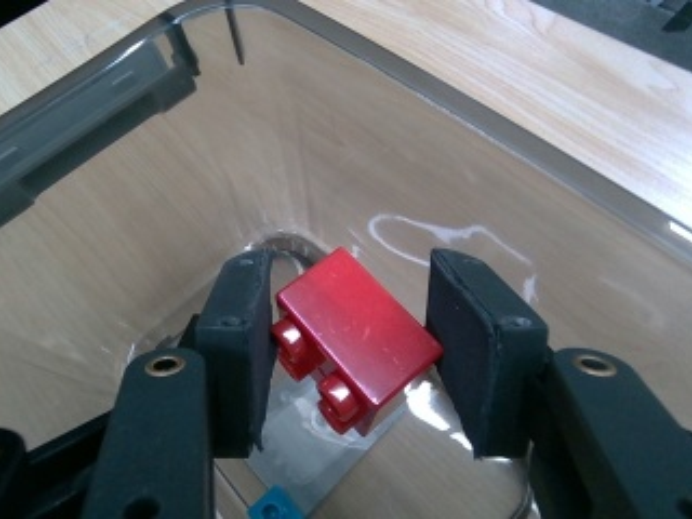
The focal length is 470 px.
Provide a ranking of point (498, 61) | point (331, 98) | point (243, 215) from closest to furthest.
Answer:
point (331, 98)
point (243, 215)
point (498, 61)

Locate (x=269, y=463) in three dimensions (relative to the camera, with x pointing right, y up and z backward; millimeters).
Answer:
(-35, -91, -208)

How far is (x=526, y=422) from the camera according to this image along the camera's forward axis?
76 millimetres

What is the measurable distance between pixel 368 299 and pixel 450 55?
281mm

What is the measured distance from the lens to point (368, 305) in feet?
0.328

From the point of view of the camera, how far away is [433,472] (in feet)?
0.675

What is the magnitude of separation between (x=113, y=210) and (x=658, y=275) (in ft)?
0.614

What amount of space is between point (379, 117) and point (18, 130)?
0.118m

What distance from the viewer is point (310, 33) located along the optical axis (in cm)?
15.5

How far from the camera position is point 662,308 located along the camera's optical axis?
0.411 ft

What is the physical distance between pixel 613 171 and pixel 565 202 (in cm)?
18.3

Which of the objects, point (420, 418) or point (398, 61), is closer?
point (398, 61)

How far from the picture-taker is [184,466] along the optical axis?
5.0 cm

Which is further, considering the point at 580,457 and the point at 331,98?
the point at 331,98

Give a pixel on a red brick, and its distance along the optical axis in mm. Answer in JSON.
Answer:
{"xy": [357, 334], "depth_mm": 96}

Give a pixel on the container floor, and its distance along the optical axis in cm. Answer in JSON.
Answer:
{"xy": [312, 440], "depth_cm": 21.2}

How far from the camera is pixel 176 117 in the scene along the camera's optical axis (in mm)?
182

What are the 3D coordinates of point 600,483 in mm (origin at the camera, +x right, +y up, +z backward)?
(28, -25, -55)

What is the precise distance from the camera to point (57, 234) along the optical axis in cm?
17.4
